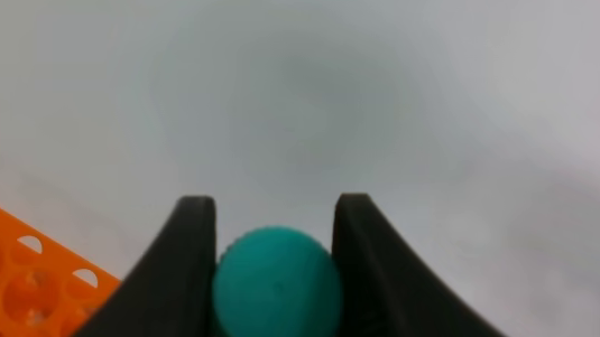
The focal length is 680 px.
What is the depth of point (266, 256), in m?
0.106
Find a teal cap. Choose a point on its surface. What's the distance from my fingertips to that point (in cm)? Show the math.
Where the fingertips would meet: pixel (275, 244), depth: about 12.4 cm
Teal cap: pixel (276, 282), depth: about 10.4 cm
Forward = object depth - fingertip depth = 10.4 - 12.4 = -2.0 cm
Right of the fingertips: about 0.0 cm
Down from the fingertips: about 0.1 cm
Total distance = sqrt(forward^2 + right^2 + down^2) = sqrt((-2.0)^2 + 0.0^2 + 0.1^2) = 2.0 cm
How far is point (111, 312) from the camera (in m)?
0.084
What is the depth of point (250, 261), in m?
0.106
